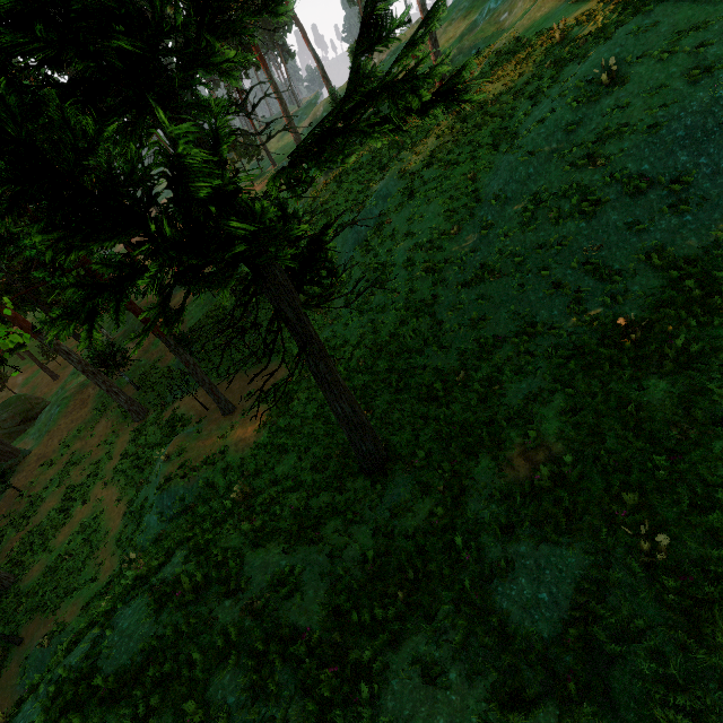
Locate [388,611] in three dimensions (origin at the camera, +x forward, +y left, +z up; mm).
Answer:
(7160, -526, -4956)

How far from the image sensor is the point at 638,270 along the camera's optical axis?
1022cm

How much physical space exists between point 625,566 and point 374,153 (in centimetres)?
3163

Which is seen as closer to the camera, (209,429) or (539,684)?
(539,684)

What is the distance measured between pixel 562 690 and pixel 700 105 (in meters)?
14.4

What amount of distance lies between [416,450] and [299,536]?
4.14 m

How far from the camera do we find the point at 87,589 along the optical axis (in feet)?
60.7

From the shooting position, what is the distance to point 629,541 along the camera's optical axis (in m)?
6.02

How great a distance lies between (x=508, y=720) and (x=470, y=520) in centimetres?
373

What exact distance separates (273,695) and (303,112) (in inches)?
3317

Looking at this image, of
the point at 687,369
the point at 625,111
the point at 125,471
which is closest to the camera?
the point at 687,369

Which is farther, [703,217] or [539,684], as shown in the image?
[703,217]

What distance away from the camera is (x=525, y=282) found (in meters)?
12.6

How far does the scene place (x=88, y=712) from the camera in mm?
6727

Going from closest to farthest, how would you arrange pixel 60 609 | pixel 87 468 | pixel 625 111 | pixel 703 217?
pixel 703 217 → pixel 625 111 → pixel 60 609 → pixel 87 468

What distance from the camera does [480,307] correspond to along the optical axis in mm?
13641

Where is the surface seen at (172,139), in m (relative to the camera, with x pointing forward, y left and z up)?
(3.03, 1.59, 1.86)

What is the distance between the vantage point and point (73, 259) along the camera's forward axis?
4.59 meters

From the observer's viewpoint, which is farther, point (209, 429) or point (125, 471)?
point (125, 471)

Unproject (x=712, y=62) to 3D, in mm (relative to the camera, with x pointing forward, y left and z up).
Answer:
(10102, -9802, 8350)

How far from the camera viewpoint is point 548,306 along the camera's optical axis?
11.7 m

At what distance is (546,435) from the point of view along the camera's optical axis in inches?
352

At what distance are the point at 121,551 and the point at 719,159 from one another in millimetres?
28629
